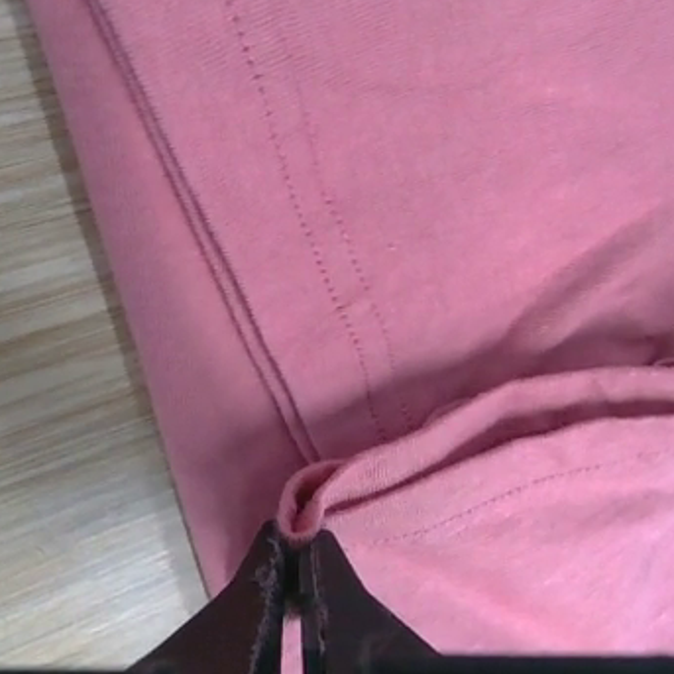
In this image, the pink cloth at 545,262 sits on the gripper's right.
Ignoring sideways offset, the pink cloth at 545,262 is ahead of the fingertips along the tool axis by 1.9 inches.
